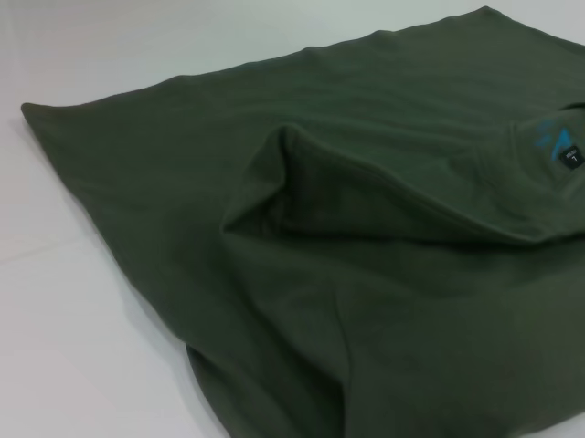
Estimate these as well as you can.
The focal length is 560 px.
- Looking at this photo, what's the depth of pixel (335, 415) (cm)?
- The camera is separated from pixel (335, 415) by 22.9 centimeters.
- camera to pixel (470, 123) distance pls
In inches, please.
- Seen from the camera, pixel (470, 123) lies at a depth of 16.7 inches.
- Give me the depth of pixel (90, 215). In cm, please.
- Pixel (90, 215) lies at roughly 33.9 centimeters from the camera.
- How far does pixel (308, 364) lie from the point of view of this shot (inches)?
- Pixel (308, 364) is at a depth of 9.7 inches.
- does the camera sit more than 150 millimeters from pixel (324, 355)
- Yes
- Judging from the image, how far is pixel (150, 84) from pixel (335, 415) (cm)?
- Pixel (335, 415) lies at a distance from pixel (150, 84) of about 35.8 centimeters.
